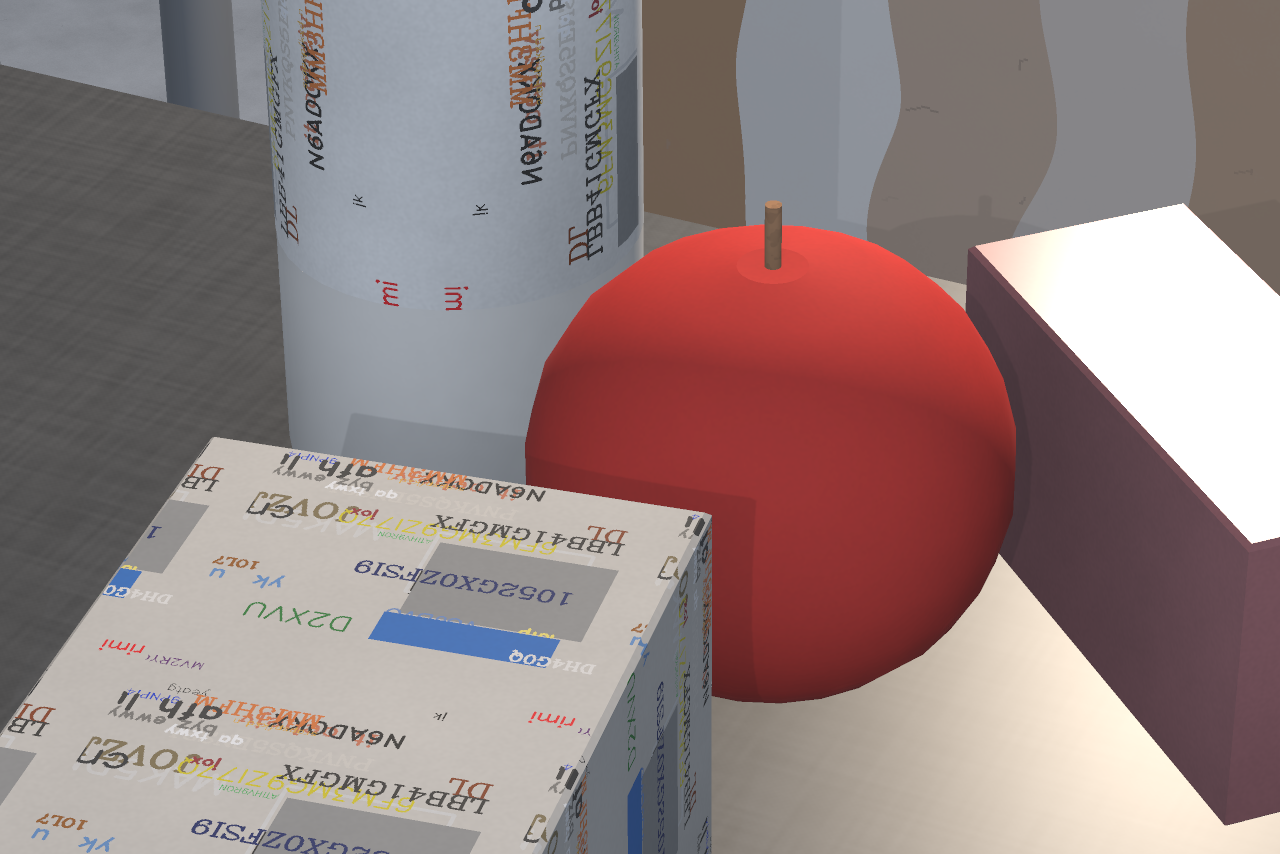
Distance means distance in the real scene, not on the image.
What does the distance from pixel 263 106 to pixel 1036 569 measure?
169.4 cm

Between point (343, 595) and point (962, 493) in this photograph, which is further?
point (962, 493)

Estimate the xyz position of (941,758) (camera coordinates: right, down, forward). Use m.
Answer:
(0.045, 0.049, 0.593)

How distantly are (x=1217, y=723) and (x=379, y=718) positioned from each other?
14.7 cm

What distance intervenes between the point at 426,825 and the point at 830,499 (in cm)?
11.8

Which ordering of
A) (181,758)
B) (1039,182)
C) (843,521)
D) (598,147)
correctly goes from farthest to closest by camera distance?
(1039,182) → (598,147) → (843,521) → (181,758)

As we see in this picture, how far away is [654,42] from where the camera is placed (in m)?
0.998

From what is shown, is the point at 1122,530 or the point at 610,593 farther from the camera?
the point at 1122,530

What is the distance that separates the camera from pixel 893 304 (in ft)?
1.899

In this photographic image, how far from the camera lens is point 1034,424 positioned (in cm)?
61.4

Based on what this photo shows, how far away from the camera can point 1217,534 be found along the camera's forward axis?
56.1cm

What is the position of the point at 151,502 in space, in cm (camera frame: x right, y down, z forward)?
(-8.0, 1.2, 65.4)

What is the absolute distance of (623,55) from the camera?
622mm

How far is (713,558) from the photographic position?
1.859 feet

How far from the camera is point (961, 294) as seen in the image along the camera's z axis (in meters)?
0.709

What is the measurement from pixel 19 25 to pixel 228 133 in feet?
5.402

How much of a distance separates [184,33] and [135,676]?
107.4 centimetres

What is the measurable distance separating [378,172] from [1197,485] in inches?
5.43

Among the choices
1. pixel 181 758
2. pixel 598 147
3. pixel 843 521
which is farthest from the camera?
pixel 598 147

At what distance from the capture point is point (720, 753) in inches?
23.42

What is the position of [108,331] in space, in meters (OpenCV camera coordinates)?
(-0.093, -0.017, 0.700)

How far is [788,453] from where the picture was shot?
0.563m

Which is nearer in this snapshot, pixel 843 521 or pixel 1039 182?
pixel 843 521
